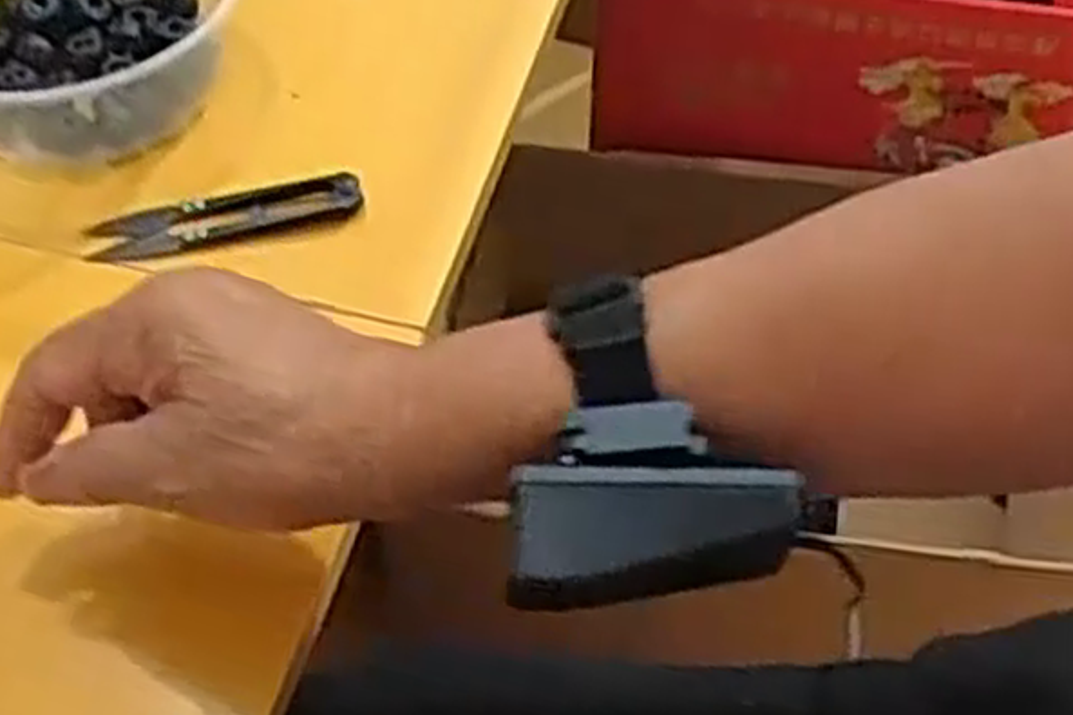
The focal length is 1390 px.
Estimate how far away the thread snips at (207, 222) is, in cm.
52.1
